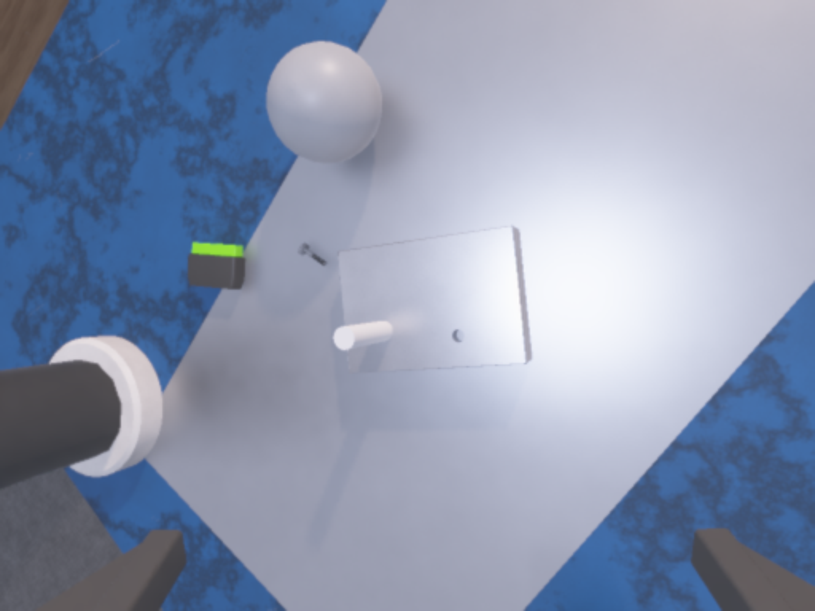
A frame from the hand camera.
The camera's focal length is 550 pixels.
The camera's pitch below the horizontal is 69°.
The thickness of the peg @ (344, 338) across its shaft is 1 cm.
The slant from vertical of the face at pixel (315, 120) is 53°.
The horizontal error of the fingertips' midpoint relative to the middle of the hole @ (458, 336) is 5 cm.
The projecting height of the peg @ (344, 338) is 4 cm.
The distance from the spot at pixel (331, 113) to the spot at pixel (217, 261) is 12 cm.
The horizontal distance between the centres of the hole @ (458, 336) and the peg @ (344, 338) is 4 cm.
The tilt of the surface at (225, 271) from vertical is 88°.
